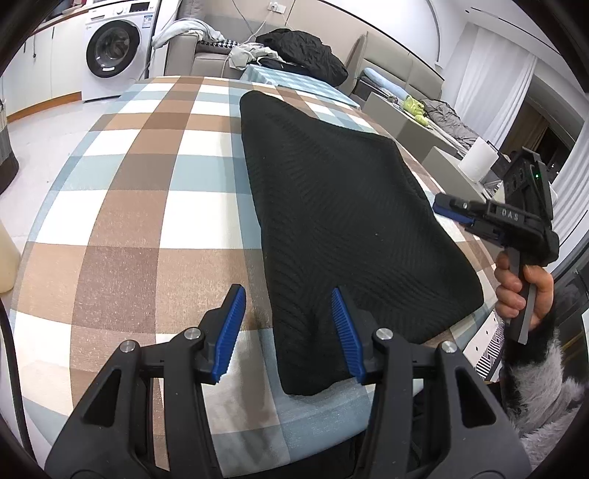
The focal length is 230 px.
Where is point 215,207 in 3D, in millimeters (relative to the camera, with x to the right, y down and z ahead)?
(-73, -25, 219)

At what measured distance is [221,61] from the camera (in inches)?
54.87

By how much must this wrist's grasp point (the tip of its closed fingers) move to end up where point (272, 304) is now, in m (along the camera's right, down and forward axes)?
(-0.011, 0.014, 0.017)

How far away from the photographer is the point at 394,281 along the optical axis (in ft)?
0.70

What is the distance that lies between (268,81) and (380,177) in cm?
112.3

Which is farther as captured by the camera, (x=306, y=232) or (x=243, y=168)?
(x=243, y=168)

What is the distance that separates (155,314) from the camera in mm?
134

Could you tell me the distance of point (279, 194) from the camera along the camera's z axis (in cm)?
20.2

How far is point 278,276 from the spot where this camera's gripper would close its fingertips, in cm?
2.7

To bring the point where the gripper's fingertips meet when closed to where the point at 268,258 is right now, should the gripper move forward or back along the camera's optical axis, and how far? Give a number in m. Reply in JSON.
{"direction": "forward", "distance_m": 0.035}

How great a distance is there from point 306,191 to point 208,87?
1.487 feet

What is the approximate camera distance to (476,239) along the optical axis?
0.41 metres

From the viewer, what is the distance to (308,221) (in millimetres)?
220

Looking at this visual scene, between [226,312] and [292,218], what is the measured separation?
0.12 m

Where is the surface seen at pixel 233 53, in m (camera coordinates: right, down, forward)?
(-0.434, -1.417, 1.348)

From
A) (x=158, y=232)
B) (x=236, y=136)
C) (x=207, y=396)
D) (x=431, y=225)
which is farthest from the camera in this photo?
(x=236, y=136)

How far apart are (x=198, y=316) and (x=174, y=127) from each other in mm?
296

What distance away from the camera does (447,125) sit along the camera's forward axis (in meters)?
2.24

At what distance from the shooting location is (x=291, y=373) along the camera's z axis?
12.1 cm

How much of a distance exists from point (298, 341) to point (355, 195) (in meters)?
0.21

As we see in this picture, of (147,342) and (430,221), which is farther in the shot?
(430,221)

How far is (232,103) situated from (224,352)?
0.48m

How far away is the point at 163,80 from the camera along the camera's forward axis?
1.477 ft

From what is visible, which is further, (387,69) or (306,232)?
(387,69)

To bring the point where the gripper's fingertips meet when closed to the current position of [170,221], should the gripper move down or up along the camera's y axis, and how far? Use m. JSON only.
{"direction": "up", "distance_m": 0.044}

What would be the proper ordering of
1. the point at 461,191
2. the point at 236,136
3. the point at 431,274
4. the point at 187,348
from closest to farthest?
the point at 187,348 < the point at 431,274 < the point at 236,136 < the point at 461,191

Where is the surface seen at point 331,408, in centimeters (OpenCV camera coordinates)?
(3.1, 12.8, 12.6)
